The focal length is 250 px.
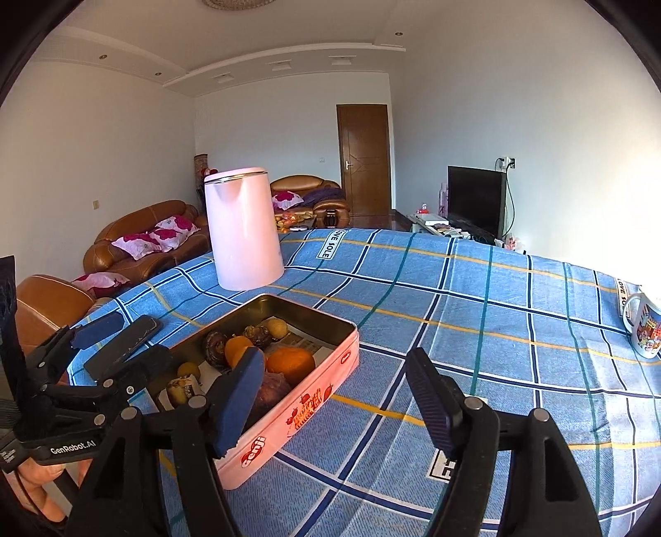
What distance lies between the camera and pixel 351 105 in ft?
11.558

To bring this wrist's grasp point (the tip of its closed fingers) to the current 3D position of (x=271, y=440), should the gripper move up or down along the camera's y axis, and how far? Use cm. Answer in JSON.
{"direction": "down", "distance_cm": 8.3}

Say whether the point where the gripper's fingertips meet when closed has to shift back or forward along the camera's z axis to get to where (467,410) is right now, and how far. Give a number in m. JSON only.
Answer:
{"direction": "back", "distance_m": 0.058}

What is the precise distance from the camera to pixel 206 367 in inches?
10.28

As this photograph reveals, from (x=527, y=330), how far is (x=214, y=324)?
1.325ft

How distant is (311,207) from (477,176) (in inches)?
90.73

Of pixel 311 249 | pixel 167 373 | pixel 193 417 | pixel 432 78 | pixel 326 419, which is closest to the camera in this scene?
pixel 193 417

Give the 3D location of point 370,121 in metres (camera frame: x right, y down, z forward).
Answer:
(0.637, -2.795, 3.666)

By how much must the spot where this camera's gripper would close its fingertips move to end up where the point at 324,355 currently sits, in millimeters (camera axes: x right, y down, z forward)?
(-12, 43, 149)

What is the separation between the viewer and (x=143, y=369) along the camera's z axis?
0.106m

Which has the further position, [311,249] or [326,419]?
[311,249]

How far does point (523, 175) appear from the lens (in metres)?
1.139

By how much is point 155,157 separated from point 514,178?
4156 mm

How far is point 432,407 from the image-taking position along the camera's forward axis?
0.272 feet

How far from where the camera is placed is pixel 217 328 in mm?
276

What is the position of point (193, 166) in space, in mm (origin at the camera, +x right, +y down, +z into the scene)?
(-2431, -2051, 3564)

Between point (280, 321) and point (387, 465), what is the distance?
0.206 m

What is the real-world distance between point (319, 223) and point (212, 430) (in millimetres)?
3242

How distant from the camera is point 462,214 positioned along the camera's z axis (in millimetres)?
1761

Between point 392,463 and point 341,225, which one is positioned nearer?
point 392,463

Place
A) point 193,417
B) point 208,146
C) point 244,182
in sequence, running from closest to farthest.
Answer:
point 193,417 < point 244,182 < point 208,146

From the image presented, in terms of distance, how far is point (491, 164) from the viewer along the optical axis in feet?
4.771

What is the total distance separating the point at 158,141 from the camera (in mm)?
2626

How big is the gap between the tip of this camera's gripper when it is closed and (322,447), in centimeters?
10.6

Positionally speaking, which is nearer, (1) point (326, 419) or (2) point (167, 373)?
(1) point (326, 419)

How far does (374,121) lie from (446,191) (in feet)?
8.191

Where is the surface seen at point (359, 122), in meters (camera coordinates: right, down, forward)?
(0.437, -2.752, 3.678)
